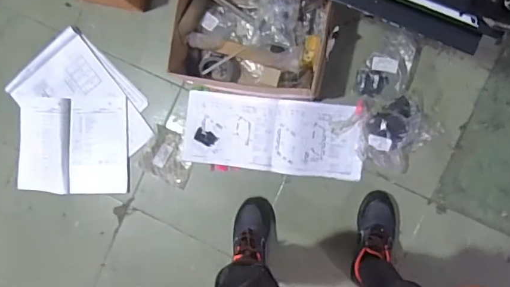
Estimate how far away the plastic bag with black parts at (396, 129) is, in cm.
118.9
